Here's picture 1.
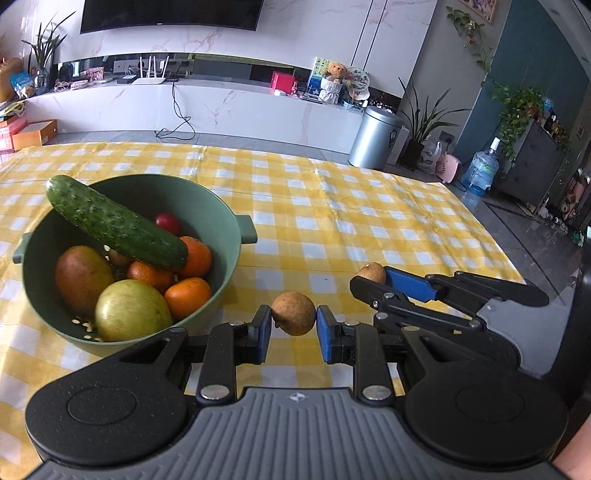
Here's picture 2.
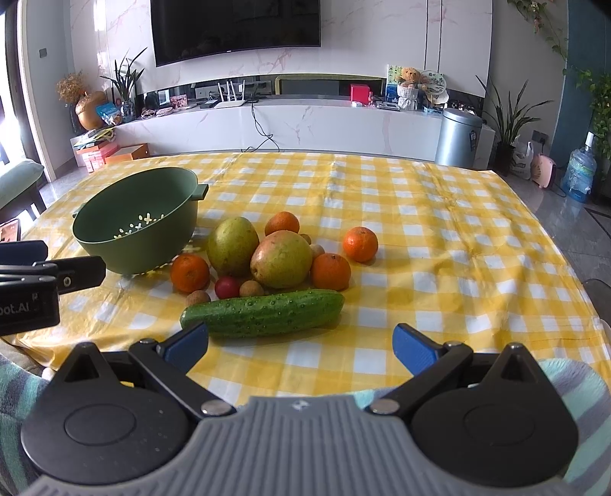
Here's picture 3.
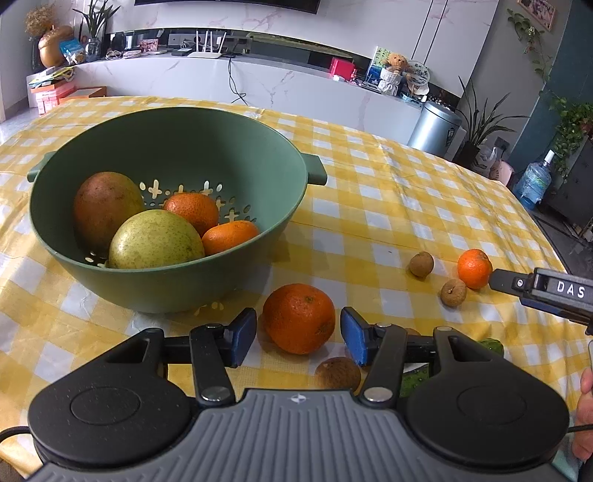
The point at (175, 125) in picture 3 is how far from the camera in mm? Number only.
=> 229
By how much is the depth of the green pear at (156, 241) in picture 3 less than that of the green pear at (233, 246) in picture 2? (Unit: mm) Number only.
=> 168
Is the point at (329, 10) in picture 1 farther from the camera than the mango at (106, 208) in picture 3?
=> Yep
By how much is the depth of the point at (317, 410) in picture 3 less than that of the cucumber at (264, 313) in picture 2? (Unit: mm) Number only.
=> 204
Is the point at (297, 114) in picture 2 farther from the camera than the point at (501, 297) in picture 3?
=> Yep
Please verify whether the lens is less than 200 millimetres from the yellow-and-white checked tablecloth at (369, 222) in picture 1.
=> Nope
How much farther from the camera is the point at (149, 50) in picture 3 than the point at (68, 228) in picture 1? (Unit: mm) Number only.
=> 1147
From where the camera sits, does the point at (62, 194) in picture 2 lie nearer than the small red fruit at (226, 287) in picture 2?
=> Nope
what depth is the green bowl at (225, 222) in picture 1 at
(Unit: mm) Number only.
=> 248
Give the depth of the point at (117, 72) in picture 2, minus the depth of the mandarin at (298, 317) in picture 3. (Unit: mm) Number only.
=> 1389
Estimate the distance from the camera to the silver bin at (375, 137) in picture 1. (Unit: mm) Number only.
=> 1530
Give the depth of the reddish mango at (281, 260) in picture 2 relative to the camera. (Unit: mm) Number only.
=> 292
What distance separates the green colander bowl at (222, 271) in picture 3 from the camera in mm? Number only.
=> 130
